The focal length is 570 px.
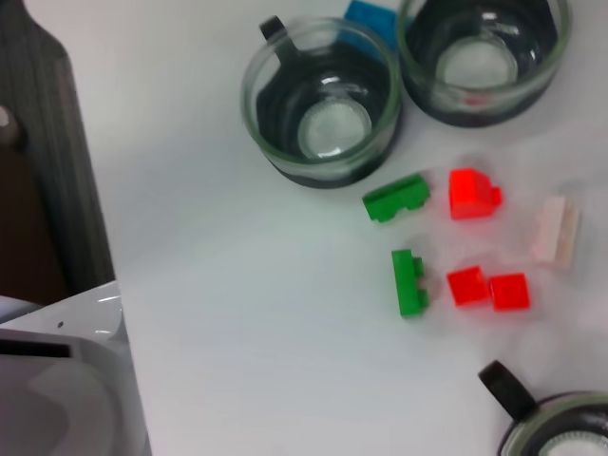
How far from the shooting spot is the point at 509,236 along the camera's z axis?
28.4 centimetres

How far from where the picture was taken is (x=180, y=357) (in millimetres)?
305

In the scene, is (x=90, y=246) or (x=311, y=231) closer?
(x=311, y=231)

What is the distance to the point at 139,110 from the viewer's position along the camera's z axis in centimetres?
35.5

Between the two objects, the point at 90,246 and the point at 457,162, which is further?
the point at 90,246

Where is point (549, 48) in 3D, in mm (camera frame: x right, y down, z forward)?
(118, -90, 287)

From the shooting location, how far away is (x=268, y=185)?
321mm

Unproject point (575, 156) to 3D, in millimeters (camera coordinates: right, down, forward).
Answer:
(131, -37, 288)

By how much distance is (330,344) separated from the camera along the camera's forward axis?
0.29 m

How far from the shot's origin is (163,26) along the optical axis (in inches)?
14.44

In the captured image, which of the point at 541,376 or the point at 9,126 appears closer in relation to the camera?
the point at 541,376

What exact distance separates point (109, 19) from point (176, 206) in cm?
14.3

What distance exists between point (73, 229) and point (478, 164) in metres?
1.04

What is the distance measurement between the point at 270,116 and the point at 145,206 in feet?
0.30

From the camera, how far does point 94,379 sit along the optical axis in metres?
0.81

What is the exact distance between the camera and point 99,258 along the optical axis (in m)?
1.14

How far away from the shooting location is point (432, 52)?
31.0 cm

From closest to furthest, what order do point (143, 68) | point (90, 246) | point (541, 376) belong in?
point (541, 376) → point (143, 68) → point (90, 246)

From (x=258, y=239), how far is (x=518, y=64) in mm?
166

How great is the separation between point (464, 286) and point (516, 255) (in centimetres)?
3.3

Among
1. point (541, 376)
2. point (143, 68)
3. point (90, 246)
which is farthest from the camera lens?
point (90, 246)

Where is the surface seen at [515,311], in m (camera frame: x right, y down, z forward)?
(0.097, 0.038, 0.274)

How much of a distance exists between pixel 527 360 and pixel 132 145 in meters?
0.25
